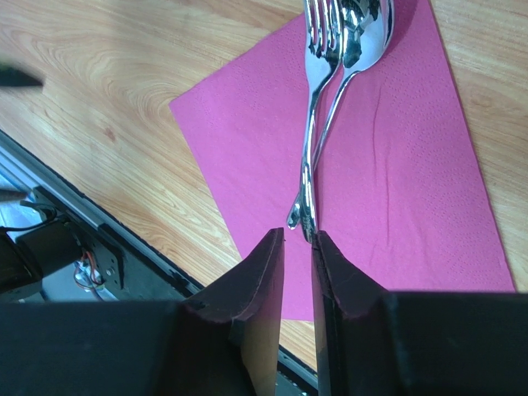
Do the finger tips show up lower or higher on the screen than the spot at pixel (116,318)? higher
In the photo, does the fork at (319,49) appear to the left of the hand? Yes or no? no
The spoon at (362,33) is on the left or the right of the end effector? right
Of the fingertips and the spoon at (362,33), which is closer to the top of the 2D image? the spoon at (362,33)
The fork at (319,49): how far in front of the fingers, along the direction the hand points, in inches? 3.7 in
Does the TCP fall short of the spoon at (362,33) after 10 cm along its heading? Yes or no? no
